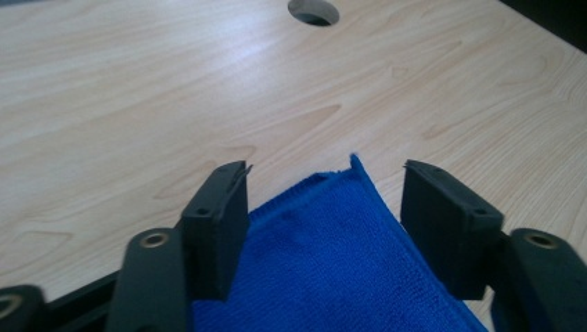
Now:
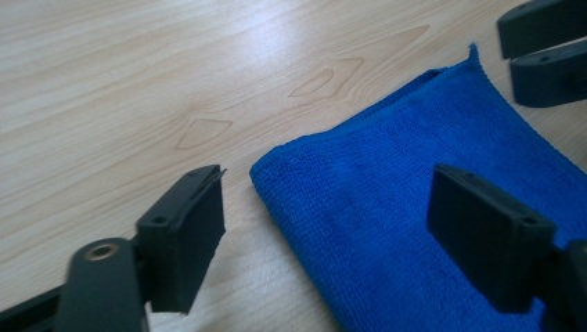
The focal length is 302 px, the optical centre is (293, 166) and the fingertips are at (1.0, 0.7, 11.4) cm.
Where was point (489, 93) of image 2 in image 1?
[376, 204]
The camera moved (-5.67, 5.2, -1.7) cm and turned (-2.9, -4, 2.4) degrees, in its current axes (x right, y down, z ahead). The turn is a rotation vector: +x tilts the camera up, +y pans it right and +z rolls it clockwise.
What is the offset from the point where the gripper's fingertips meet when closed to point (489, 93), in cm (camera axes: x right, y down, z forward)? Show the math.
Same point in image 1: (376, 204)
Lens distortion: small
With the camera's turn undone = (376, 204) rotated by (2.9, 4, -2.4) degrees = (400, 185)
Parallax in y = 185 - 93 = 92 px
Pixels from centre = 185 - 166 = 19 px
Depth = (focal length × move down - pixels from centre × move ahead) / parallax = (302 × 5.2 - 19 × (-1.7)) / 92 = (1570.4 - (-32.3)) / 92 = 1602.7 / 92 = 17.4 cm
Right of the camera = (x - centre x) × depth / focal length = (489 - 293) × 17.4 / 302 = 11.3 cm
Down from the camera = (y - centre y) × depth / focal length = (93 - 166) × 17.4 / 302 = -4.2 cm
Offset = (right, down, depth) - fingertips = (11.3, -4.2, 17.4) - (1.0, 0.7, 11.4) = (10.3, -4.9, 6.0) cm
Is that point where the fingertips would close? no
